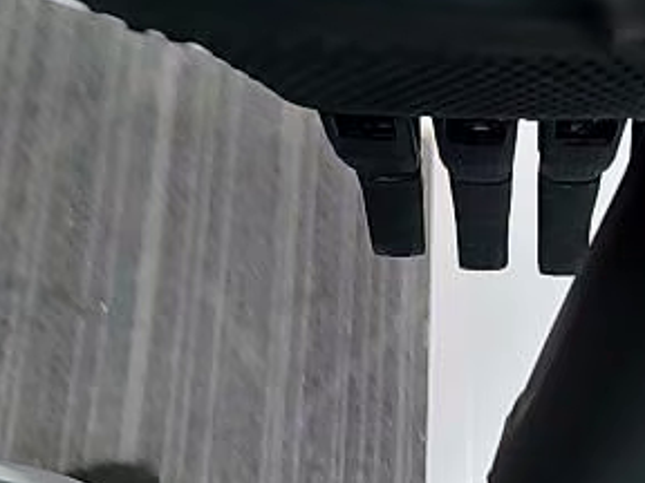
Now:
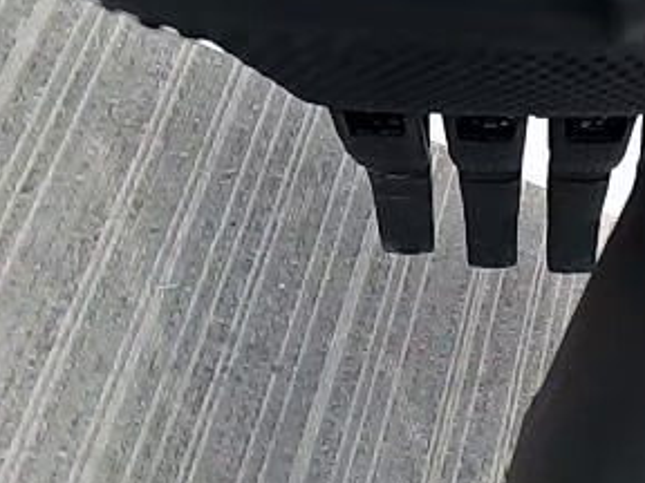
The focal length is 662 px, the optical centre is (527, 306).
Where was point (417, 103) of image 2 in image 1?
on the gripper
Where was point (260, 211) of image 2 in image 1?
[29, 145]
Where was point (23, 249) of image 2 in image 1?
out of view
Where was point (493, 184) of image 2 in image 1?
on the gripper
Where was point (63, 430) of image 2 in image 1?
out of view
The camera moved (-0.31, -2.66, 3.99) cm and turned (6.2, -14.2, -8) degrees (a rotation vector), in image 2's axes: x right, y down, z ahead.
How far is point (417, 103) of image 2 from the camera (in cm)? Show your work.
Same point in image 1: it moves with the camera, so can't triangulate
Estimated depth ~ 8.0 cm
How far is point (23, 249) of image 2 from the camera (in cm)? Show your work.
Same point in image 1: out of view, so can't triangulate
Estimated depth ~ 52.5 cm
